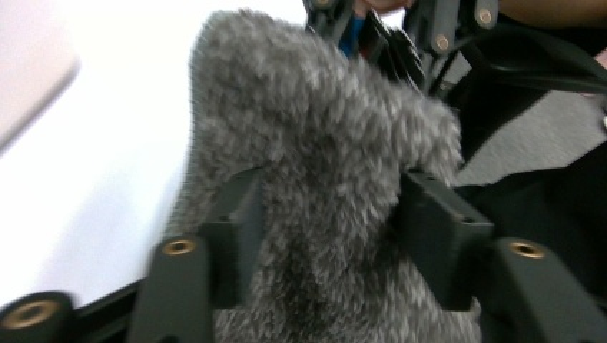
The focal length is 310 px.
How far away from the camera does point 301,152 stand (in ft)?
0.36

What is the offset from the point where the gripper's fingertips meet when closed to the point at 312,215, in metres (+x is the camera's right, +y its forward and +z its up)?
(-0.007, 0.002, -0.010)

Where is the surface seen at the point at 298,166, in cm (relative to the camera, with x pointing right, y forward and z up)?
(-0.1, 11.2, 0.2)

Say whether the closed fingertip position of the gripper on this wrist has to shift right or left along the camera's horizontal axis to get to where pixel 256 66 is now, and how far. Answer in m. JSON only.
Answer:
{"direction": "left", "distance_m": 0.026}

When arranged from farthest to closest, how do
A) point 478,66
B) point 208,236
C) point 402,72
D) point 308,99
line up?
point 478,66
point 402,72
point 308,99
point 208,236

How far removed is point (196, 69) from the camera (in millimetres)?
112

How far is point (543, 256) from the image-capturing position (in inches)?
2.44

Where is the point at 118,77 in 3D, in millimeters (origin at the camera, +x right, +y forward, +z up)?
(-146, 245, 74)

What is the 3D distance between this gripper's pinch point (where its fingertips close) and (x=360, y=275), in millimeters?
34

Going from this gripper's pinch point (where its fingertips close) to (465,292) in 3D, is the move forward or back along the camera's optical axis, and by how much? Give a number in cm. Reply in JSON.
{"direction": "back", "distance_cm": 4.0}

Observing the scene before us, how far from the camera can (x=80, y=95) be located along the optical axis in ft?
0.75

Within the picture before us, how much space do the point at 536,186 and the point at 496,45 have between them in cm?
17.4

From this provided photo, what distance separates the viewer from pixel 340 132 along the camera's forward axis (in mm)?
106

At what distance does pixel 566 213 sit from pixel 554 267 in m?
0.34

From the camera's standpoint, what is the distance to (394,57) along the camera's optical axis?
134 millimetres

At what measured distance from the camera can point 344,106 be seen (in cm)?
10.2

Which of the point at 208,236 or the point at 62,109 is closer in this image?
the point at 208,236

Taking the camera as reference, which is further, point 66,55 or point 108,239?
point 66,55

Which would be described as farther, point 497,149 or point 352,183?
point 497,149

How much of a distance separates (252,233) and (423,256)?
4.6 cm

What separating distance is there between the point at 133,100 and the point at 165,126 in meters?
0.03

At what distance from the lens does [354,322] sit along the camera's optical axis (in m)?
0.12

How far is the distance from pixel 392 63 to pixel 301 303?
0.11m

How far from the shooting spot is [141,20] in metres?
0.28

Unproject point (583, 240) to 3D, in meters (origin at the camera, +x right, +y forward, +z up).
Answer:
(0.268, 0.293, -0.067)

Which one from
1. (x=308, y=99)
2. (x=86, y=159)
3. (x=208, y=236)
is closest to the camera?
(x=208, y=236)

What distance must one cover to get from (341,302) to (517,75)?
14.22 inches
